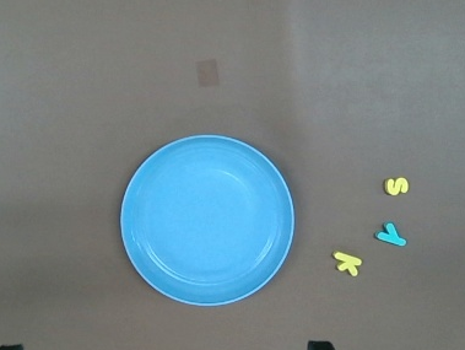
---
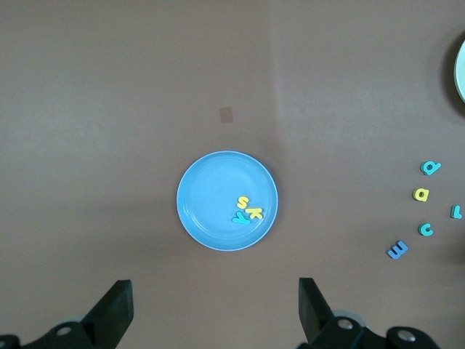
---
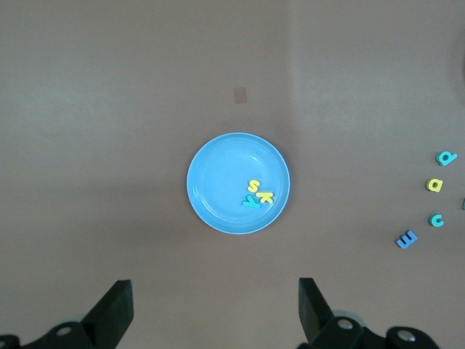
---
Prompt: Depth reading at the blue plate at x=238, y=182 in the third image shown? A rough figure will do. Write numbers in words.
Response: fifty-six centimetres

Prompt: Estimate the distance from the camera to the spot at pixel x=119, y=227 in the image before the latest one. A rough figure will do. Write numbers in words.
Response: fifty-eight centimetres

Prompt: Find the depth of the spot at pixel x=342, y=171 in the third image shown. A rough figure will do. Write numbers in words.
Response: fifty-five centimetres

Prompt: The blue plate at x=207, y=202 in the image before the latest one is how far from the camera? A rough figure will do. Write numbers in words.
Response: fifty-seven centimetres

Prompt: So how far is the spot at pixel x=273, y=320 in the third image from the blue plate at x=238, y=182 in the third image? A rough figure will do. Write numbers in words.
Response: thirty-one centimetres

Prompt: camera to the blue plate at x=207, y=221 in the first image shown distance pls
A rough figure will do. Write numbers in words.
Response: fifty-six centimetres

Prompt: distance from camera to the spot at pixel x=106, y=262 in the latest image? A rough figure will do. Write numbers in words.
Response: fifty-nine centimetres

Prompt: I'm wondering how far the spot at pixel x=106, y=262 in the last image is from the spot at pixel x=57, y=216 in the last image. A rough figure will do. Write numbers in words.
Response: fourteen centimetres

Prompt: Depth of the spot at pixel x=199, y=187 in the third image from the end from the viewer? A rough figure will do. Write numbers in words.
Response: fifty-five centimetres

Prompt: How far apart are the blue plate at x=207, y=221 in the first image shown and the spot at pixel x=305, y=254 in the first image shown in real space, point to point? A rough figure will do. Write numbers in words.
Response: twelve centimetres

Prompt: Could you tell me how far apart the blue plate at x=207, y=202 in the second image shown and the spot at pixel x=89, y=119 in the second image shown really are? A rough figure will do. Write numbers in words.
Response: twenty-nine centimetres

